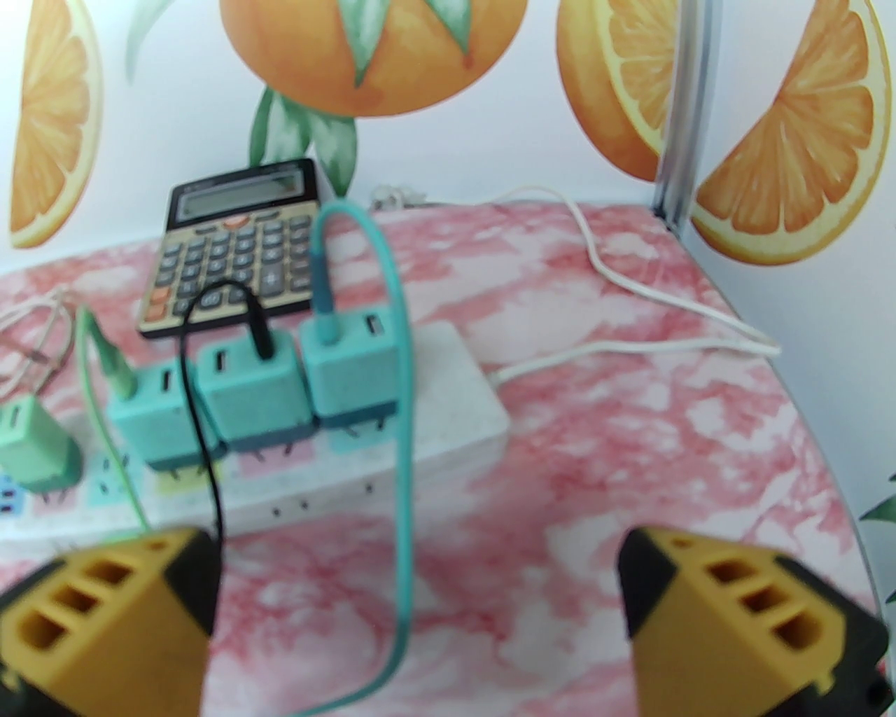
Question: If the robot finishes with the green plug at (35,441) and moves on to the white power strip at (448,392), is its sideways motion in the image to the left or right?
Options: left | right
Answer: right

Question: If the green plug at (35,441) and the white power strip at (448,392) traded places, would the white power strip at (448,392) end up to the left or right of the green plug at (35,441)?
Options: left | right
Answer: left

